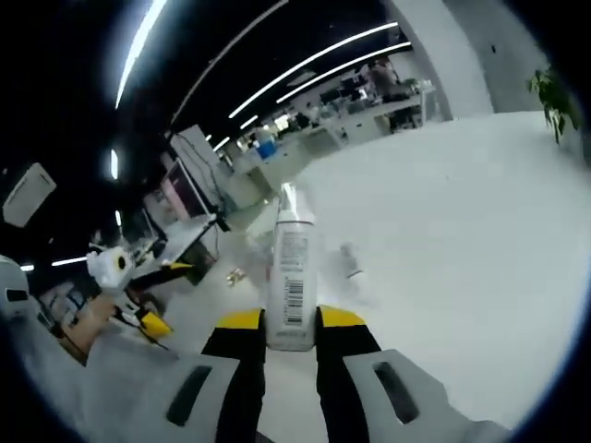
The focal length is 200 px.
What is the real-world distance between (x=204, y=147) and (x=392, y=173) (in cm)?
454.7

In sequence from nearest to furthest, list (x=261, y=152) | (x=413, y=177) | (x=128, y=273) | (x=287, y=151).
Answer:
(x=128, y=273) < (x=413, y=177) < (x=287, y=151) < (x=261, y=152)

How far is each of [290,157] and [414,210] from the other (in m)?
2.41

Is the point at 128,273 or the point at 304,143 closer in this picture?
the point at 128,273

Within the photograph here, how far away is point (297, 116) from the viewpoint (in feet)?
15.83

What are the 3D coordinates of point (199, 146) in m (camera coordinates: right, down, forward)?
(-2.157, -1.788, 3.981)

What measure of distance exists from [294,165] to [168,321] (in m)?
2.45

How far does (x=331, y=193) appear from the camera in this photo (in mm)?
640

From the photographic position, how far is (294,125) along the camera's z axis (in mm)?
4925

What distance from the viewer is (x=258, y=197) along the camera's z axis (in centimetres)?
380.5

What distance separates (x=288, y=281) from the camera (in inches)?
4.34

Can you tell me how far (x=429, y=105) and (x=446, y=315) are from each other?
1.83 m

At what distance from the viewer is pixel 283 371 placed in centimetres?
22.1

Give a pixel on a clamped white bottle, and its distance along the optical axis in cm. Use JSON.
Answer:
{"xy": [292, 277], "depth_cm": 11.2}

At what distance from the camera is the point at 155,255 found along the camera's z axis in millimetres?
706

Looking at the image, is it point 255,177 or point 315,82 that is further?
point 315,82

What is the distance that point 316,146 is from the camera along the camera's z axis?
79.52 inches

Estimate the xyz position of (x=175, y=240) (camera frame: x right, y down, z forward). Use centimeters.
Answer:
(-49.8, 7.6, 73.3)
